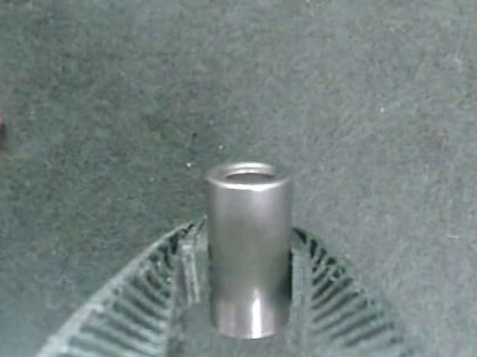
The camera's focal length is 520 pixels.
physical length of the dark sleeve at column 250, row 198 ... 0.04 m.
